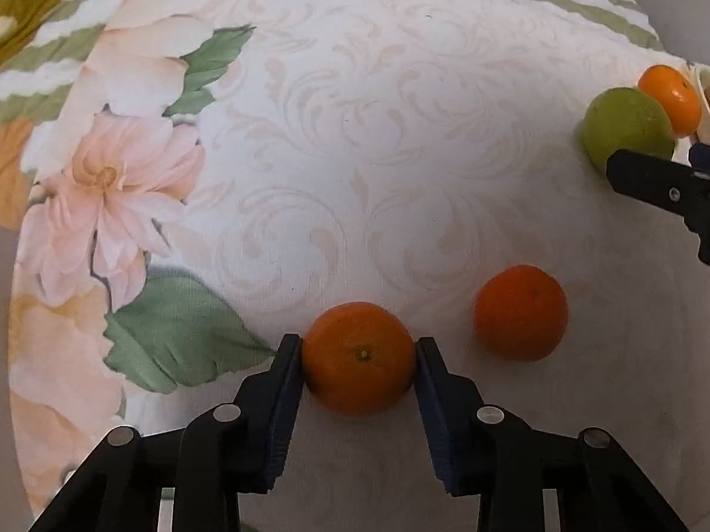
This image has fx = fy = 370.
Can I get the width of the tangerine at column 357, row 349? No need to be exact. Write numbers in words.
Answer:
thirty-four millimetres
